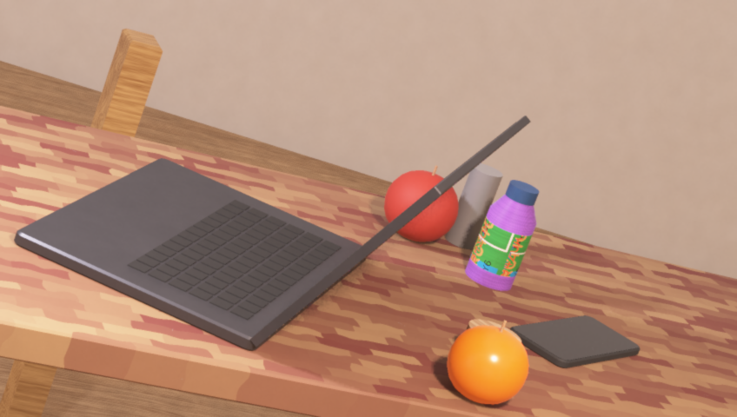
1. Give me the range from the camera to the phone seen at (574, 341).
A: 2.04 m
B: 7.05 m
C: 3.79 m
A
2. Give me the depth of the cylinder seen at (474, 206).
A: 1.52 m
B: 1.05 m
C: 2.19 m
C
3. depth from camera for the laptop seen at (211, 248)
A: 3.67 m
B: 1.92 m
B
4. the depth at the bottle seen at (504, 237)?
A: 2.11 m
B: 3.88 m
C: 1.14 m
A
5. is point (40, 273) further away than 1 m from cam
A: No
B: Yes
B
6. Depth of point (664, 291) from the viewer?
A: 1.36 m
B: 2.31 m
B
